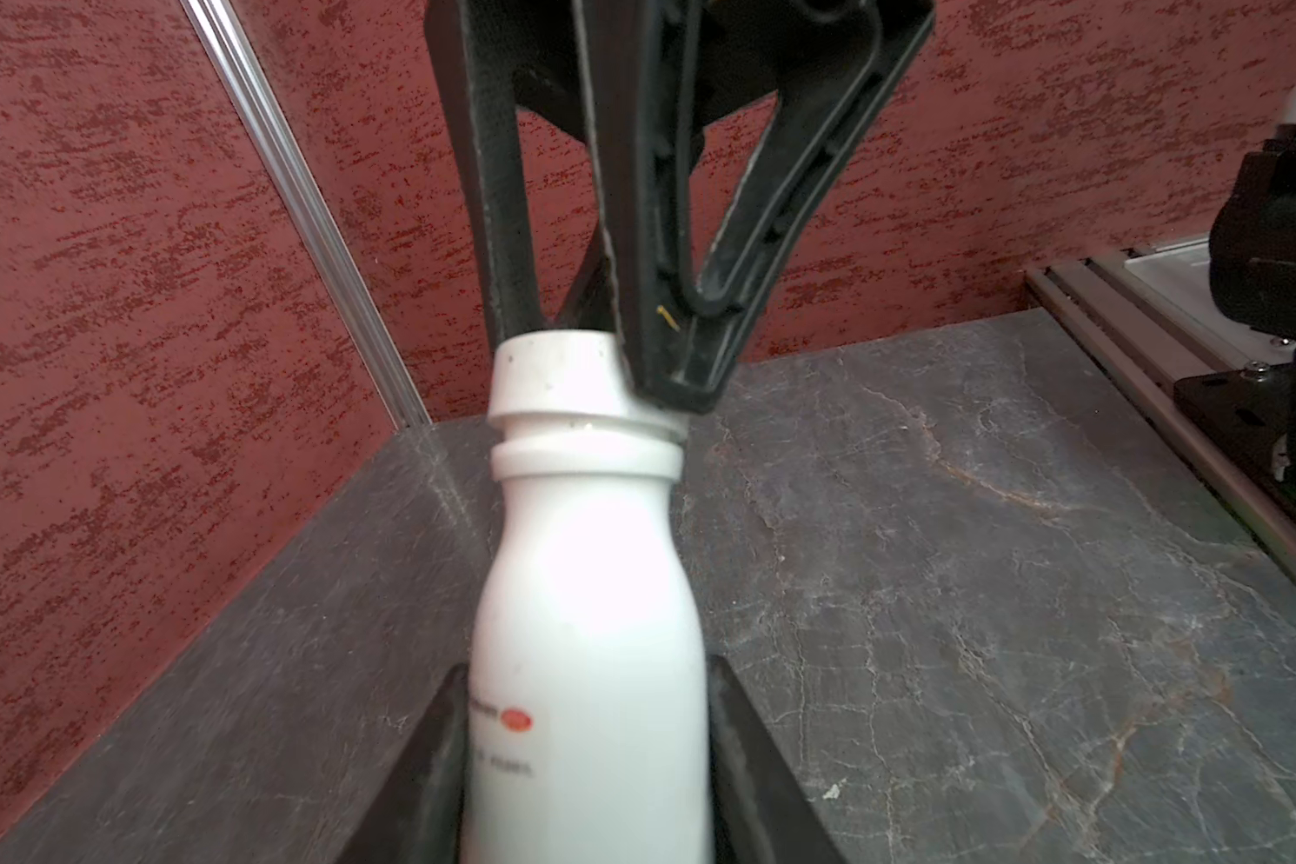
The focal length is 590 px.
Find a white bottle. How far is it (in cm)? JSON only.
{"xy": [589, 608], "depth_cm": 7.4}
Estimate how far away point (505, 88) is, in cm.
11.2
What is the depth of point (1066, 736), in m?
0.227
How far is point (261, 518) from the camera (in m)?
0.617
